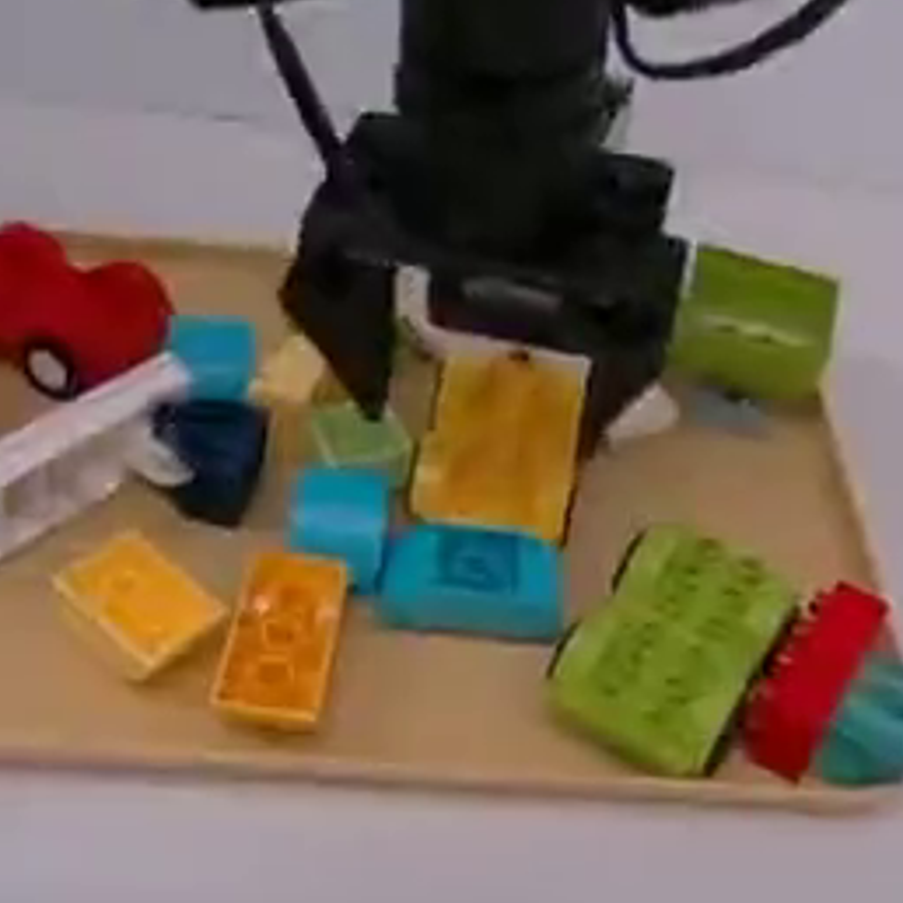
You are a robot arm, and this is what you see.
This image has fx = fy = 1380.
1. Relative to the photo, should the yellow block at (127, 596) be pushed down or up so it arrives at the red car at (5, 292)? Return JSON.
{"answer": "up"}
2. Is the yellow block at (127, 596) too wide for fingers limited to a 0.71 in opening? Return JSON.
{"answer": true}
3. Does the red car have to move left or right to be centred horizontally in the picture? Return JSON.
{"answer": "right"}
